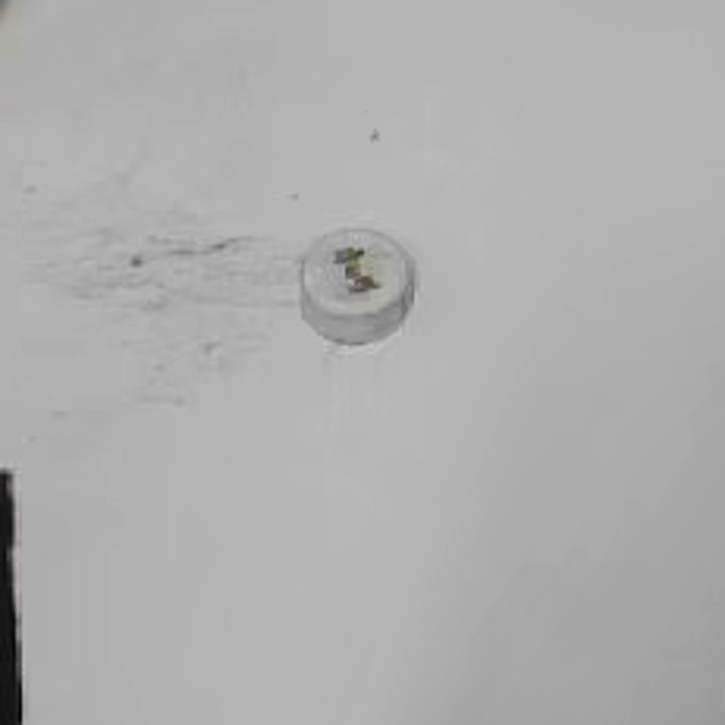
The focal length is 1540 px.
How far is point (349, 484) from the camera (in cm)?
37.1
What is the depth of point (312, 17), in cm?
45.9
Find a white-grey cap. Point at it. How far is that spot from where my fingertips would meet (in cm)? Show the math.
Where the fingertips would meet: at (416, 575), depth ≈ 12.1 cm
White-grey cap: at (356, 277), depth ≈ 39.2 cm
Forward = object depth - fingertip depth = 39.2 - 12.1 = 27.1 cm
Right of the fingertips ≈ -1.8 cm
Down from the fingertips ≈ -1.9 cm
Total distance = sqrt(forward^2 + right^2 + down^2) = sqrt(27.1^2 + (-1.8)^2 + (-1.9)^2) = 27.2 cm
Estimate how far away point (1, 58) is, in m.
0.45
